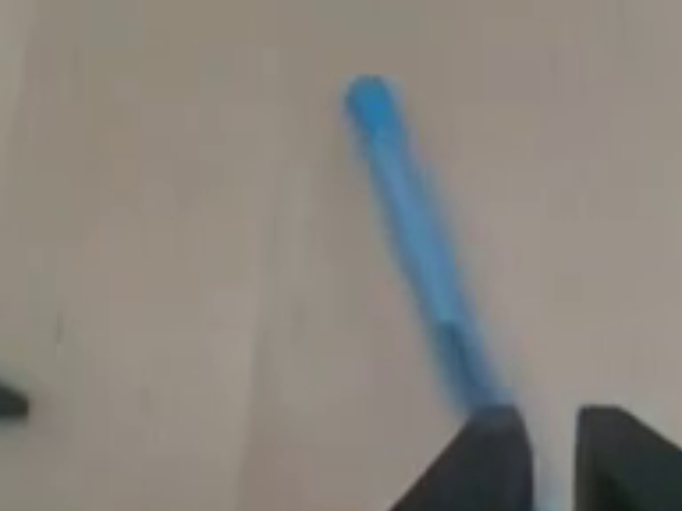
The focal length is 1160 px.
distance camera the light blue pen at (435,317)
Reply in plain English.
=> The range from the camera to the light blue pen at (435,317) is 20.8 cm.
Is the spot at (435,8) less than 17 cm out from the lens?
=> no
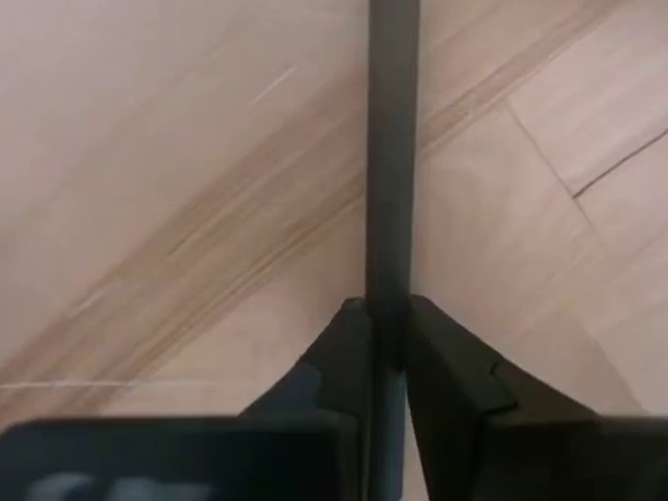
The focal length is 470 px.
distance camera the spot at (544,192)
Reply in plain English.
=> The range from the camera to the spot at (544,192) is 8.7 cm.
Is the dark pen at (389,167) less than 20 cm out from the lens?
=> yes
